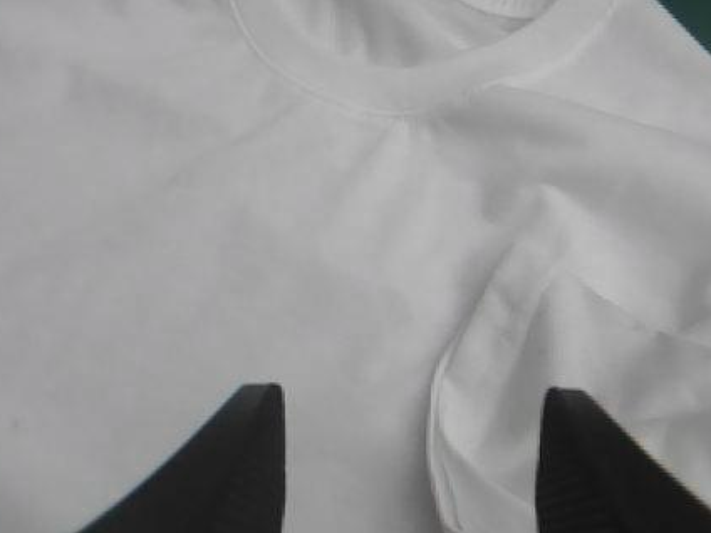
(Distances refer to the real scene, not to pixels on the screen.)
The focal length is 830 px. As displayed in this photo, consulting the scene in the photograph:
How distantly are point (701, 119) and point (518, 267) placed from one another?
0.103m

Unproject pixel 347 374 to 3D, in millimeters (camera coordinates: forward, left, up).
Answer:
(307, 3, -40)

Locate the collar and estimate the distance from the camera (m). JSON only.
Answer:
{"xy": [438, 84], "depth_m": 0.339}

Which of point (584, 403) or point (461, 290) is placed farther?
point (461, 290)

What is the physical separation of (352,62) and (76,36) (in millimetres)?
121

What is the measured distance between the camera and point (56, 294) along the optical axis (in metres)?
0.327

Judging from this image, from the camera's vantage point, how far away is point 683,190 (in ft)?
0.995

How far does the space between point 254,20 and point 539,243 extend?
15.8 cm

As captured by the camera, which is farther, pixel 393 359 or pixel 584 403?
pixel 393 359

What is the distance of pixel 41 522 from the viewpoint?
0.299 m

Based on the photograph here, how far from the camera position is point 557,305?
295 mm

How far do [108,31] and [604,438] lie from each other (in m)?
0.320

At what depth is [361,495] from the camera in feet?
0.966

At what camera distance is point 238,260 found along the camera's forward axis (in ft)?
1.068

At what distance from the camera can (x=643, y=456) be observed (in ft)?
0.318

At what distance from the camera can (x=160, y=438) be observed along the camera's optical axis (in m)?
0.306

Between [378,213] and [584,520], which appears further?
[378,213]

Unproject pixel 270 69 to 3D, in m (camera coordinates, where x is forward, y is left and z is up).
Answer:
(0.351, 0.036, 0.084)
